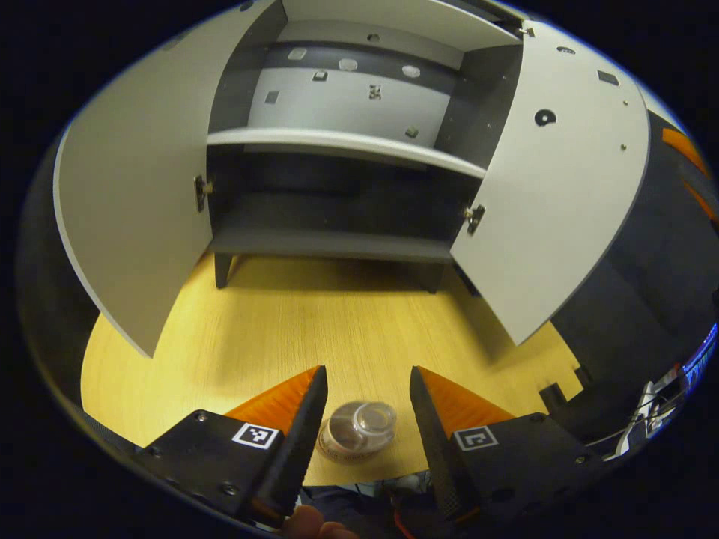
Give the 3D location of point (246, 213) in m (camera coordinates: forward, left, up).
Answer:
(0.436, 0.229, 0.128)

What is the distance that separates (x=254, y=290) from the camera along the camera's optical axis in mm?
446

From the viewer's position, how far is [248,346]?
345 millimetres

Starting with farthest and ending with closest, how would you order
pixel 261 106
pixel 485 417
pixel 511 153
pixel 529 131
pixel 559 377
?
1. pixel 261 106
2. pixel 559 377
3. pixel 511 153
4. pixel 529 131
5. pixel 485 417

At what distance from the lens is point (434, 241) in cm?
47.5

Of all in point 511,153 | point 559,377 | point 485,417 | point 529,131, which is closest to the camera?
point 485,417

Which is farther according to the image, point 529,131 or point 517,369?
point 517,369

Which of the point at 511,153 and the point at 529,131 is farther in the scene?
the point at 511,153

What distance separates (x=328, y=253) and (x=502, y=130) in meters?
0.41

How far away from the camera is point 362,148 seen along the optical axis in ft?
0.96

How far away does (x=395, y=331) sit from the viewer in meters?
0.43

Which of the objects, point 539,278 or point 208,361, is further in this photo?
point 208,361

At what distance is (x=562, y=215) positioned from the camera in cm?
21.7

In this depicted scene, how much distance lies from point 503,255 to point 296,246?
32.9cm

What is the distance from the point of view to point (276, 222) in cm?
42.8

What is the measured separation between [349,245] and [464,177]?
0.28 metres

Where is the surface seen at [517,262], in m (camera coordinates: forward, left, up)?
(0.294, -0.228, 0.013)

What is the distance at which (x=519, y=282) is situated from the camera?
11.33 inches

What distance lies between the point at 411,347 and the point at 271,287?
11.82 inches

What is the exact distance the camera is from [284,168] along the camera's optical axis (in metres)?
0.54

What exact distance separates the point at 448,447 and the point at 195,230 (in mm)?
371

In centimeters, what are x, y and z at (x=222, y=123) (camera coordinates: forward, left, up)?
(29.5, 24.6, 29.2)

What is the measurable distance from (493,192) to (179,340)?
61.1 centimetres
